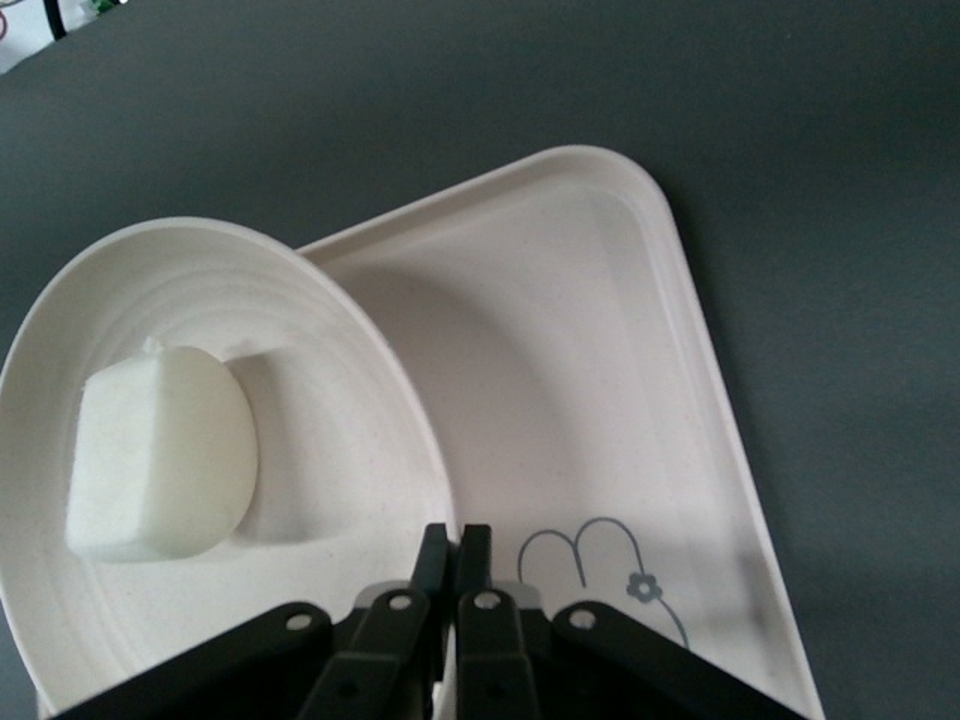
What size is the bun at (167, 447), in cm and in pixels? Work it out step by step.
Real size ≈ 5.8 cm
Edges: (153, 562), (180, 347)
Size in pixels = √((180 − 153)² + (562 − 347)²) = 217 px
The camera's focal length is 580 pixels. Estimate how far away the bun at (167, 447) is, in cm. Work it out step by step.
Distance from the camera = focal length × real size ÷ size in pixels = 580 × 5.8 ÷ 217 = 15.5 cm
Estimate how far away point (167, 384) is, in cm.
15.7
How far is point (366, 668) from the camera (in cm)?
9.3
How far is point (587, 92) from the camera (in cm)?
20.5
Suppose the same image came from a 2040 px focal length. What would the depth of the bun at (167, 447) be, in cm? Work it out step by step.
Distance from the camera = focal length × real size ÷ size in pixels = 2040 × 5.8 ÷ 217 = 54.5 cm
